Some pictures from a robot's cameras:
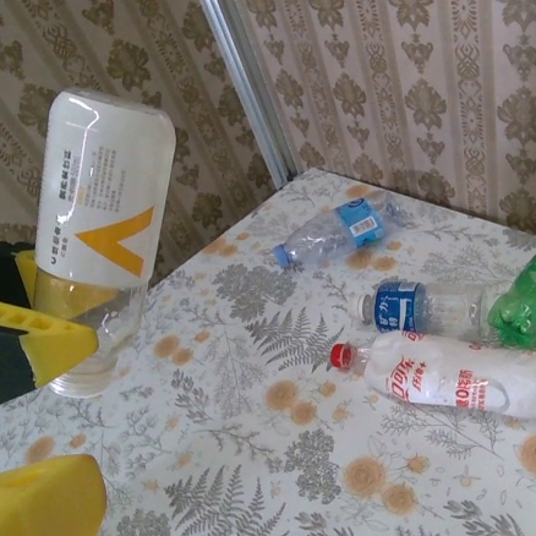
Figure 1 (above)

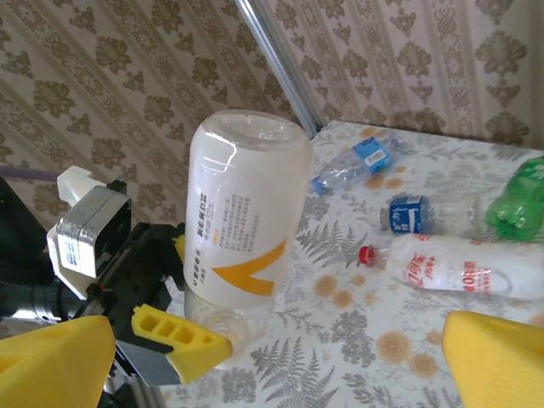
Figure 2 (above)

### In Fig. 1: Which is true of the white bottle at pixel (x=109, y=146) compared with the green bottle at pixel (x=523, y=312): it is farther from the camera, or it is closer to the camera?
closer

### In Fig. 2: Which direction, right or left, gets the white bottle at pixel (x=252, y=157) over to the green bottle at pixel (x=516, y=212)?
right

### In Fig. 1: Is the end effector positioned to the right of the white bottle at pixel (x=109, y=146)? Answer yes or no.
yes

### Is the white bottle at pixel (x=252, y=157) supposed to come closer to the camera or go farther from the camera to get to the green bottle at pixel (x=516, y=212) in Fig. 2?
farther

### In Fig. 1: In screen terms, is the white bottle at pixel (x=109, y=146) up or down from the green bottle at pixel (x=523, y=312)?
up

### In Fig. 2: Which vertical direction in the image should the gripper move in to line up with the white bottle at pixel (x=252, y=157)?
up

